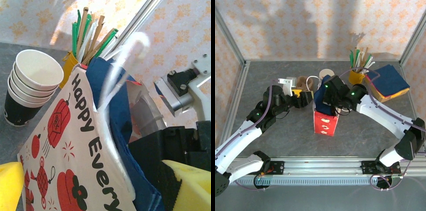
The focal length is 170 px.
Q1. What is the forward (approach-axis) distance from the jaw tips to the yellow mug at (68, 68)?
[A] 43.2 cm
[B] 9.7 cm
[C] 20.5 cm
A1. A

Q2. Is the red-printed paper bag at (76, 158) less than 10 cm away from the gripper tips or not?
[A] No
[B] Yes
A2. B

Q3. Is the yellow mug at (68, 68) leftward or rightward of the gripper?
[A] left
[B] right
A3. A

